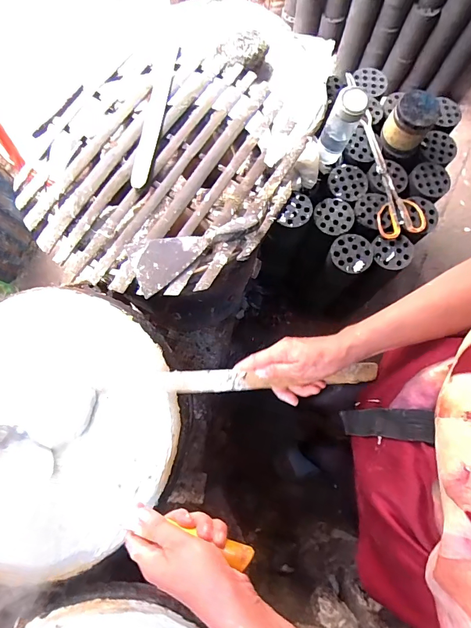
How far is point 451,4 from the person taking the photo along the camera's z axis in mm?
1423

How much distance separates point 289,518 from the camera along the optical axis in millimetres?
1240

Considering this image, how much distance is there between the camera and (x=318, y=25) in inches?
72.40

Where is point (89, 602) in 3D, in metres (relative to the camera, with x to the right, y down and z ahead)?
(-0.184, 0.365, 0.461)

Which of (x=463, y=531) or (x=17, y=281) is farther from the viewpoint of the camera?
(x=17, y=281)

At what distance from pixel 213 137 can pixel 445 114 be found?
70.4 centimetres

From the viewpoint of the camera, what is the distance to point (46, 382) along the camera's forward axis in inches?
19.75

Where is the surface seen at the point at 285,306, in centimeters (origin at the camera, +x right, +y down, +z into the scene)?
(18.6, -2.9, 136.7)

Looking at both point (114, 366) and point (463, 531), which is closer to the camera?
point (463, 531)

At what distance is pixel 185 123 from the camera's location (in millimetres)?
699

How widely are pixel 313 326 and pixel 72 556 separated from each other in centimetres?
103.5

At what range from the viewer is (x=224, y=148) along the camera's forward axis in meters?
0.682

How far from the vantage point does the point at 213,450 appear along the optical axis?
1276 mm

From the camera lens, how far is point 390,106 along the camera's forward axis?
3.361 ft

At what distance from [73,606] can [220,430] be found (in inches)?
33.90

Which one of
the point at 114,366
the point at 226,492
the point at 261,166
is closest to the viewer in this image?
the point at 114,366

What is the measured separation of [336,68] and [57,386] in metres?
2.193

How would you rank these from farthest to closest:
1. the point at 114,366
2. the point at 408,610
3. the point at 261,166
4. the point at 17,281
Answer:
the point at 17,281 → the point at 261,166 → the point at 114,366 → the point at 408,610

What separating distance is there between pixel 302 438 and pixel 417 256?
880 millimetres

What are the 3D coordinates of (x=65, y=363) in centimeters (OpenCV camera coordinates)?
(-23.8, 6.9, 51.3)

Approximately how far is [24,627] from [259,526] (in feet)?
2.920

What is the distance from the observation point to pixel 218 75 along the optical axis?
73.7 cm
